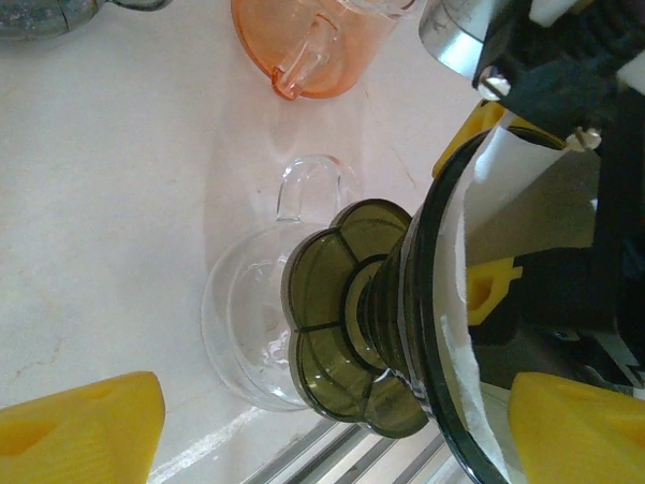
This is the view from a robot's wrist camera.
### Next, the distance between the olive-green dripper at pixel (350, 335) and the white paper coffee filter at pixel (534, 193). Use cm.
I'd say 8.2 cm.

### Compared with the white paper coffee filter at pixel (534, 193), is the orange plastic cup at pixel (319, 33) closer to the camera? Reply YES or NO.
NO.

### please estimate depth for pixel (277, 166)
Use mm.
I'd estimate 273 mm.

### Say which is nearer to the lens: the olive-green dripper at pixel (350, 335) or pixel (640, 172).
Pixel (640, 172) is closest.

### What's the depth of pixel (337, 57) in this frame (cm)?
That's 25.9 cm.

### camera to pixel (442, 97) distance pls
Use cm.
It's 37.7 cm away.

